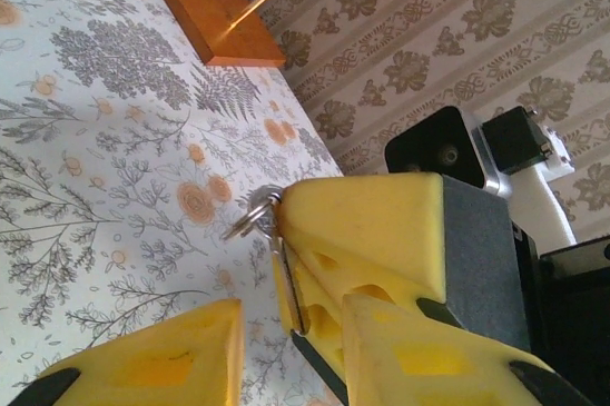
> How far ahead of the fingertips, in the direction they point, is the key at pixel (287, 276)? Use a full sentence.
Along where the gripper points, the separation between its tips and the key at pixel (287, 276) is 11 mm.
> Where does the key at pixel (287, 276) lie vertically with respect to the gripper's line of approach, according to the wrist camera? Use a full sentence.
The TCP, moving up or down in the tool frame to center on the key at pixel (287, 276), needs to go 2 mm up.
